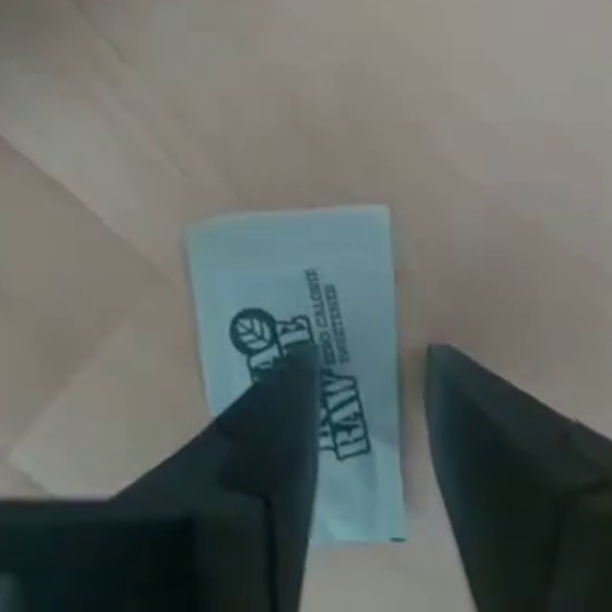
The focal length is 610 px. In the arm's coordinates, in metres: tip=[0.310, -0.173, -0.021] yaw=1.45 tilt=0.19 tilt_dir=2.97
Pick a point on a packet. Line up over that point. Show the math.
Packet: at (343, 315)
Spot straight below the gripper: (361, 379)
Gap right in the picture ≈ -0.004 m
Gap up in the picture ≈ 0.015 m
Picture right, in the arm's axes = (cos(yaw), sin(yaw)) = (cos(1.45), sin(1.45)) = (0.121, 0.993)
Picture up, in the arm's axes = (-sin(yaw), cos(yaw)) = (-0.993, 0.121)
Move = gap right × picture right + gap up × picture up = -0.004 × (0.121, 0.993) + 0.015 × (-0.993, 0.121) = (-0.015, -0.002) m
New position = tip + move = (0.310, -0.173) + (-0.015, -0.002) = (0.295, -0.175) m
Length of the move = √((-0.015)² + (-0.002)²) = 0.015 m
Lined up before the move (within 0.02 m)? 0.015 < 0.02, so yes
